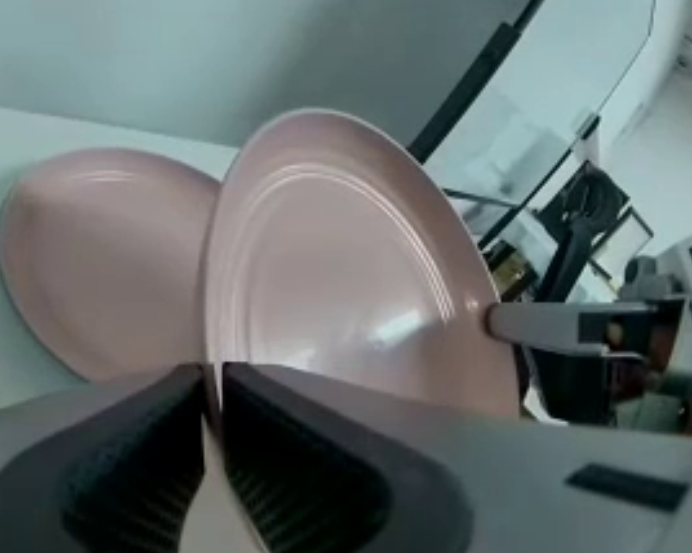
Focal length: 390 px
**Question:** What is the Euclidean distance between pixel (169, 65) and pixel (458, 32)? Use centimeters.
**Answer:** 82.7

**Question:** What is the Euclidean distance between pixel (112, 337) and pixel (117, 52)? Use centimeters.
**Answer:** 48.7

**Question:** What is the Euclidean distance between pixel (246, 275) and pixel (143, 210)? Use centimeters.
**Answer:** 22.3

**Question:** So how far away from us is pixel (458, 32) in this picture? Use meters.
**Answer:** 0.983

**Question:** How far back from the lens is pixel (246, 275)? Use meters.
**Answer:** 0.152

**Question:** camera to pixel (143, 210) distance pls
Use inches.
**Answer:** 12.4

